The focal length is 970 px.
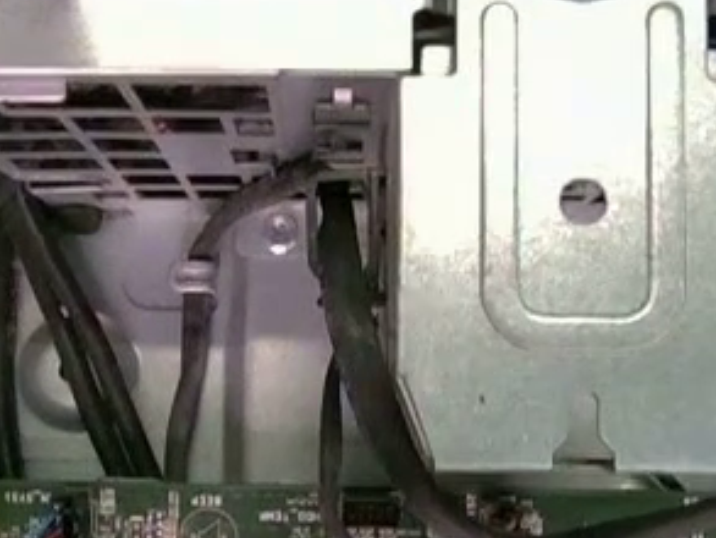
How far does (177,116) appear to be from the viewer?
156 mm

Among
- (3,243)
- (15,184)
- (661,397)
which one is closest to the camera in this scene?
(661,397)

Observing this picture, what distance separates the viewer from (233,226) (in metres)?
0.224

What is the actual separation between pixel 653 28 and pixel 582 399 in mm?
50

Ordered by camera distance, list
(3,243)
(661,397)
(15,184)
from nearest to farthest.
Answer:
1. (661,397)
2. (15,184)
3. (3,243)

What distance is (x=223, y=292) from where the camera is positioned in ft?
0.735

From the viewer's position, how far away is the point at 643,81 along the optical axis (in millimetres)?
134

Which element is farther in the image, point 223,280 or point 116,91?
point 223,280

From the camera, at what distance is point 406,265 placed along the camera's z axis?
0.425ft

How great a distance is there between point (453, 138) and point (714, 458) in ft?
0.177

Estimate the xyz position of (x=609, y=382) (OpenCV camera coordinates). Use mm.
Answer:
(33, 15, 128)

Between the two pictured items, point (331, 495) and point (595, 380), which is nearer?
point (595, 380)

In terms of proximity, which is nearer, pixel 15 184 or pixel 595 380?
pixel 595 380

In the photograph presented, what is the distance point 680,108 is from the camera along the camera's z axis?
134mm

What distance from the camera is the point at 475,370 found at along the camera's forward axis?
0.128 m

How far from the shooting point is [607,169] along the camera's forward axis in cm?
13.2

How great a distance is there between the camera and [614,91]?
0.439ft

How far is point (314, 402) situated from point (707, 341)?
0.109 m

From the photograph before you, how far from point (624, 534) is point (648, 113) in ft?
0.320

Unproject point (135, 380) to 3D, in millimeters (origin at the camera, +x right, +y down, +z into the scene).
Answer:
(-52, 26, 222)

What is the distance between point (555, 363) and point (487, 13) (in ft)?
0.157

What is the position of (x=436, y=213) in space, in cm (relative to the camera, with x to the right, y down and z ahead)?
(1.0, -0.7, 13.1)
